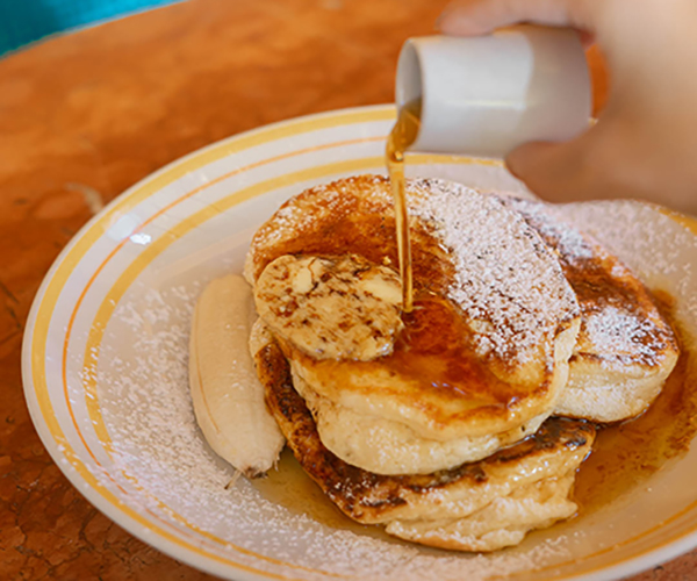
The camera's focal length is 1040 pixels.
<question>At what distance from the camera does the stack of pancakes located at 451,360 appear?</question>
<answer>33.0cm</answer>
<question>I need to know: is pixel 292,488 over 70cm from the camera? Answer yes or no.</question>
<answer>no</answer>
<question>What's the straight distance from the stack of pancakes located at 451,360 over to pixel 292,488?</question>
<answer>7.1cm</answer>
<question>Okay, pixel 512,85 versus pixel 268,486: which one's closer to the camera?</question>
<answer>pixel 512,85</answer>
<question>Estimate how far from the lens pixel 447,295 is.</question>
<answer>35.1cm</answer>
